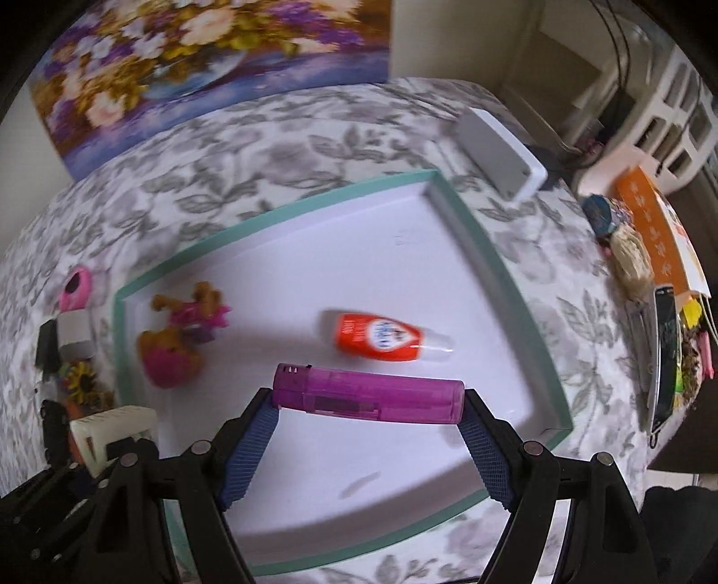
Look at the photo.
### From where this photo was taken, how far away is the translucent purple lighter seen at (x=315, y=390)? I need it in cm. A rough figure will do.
Looks like 10 cm.

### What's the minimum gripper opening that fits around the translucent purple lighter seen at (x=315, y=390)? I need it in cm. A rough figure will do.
That'd be about 2 cm.

